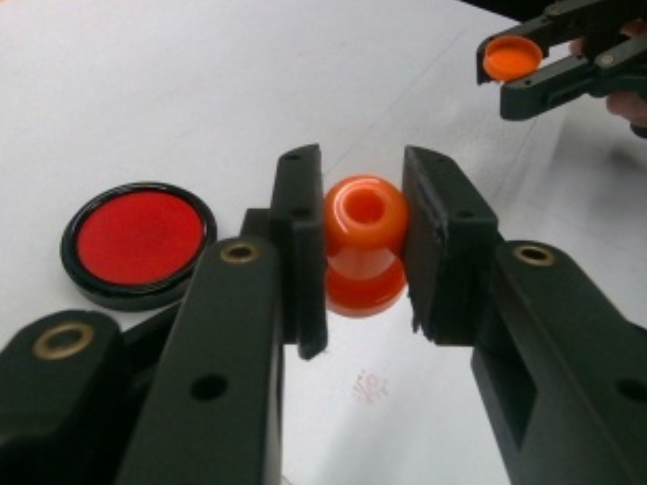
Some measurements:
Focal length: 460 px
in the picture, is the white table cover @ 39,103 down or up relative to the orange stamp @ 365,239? up
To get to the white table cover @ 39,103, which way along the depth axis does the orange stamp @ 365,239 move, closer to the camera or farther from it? farther
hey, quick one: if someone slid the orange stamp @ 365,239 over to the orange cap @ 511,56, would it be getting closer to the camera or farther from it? farther
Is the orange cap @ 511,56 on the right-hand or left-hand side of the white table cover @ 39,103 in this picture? right
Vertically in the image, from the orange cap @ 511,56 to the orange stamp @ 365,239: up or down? down
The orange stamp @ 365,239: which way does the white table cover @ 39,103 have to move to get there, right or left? right
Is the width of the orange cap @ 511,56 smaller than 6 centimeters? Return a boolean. true
